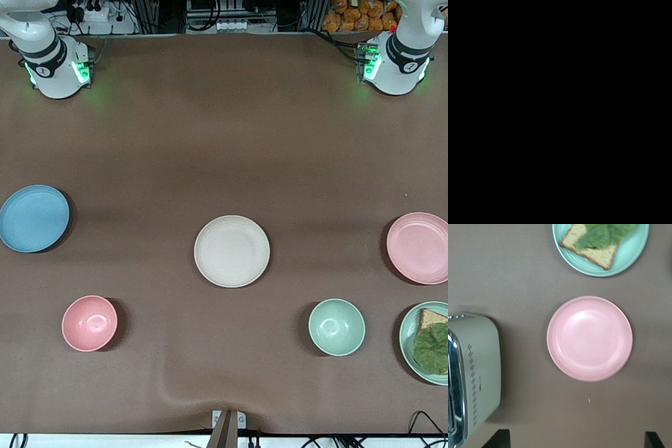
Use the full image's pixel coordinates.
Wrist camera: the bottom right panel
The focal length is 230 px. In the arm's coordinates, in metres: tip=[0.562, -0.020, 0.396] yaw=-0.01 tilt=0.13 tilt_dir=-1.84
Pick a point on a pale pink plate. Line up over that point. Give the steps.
Pale pink plate: pixel (590, 338)
Going straight down, the gripper lands at: (593, 348)
Gap right in the image ≈ -0.005 m
Gap up in the image ≈ 0.025 m
Image right, in the arm's axes = (cos(yaw), sin(yaw)) = (cos(-0.01), sin(-0.01)) = (1.000, -0.010)
Image up, in the arm's axes = (-sin(yaw), cos(yaw)) = (0.010, 1.000)
Move = gap right · image right + gap up · image up = -0.005 · (1.000, -0.010) + 0.025 · (0.010, 1.000) = (-0.005, 0.025) m
Goal = tip + move = (0.562, -0.020) + (-0.005, 0.025) = (0.557, 0.005) m
Length of the move = √((-0.005)² + 0.025²) = 0.025 m
Lined up already (within 0.02 m)? 0.025 ≥ 0.02, so no
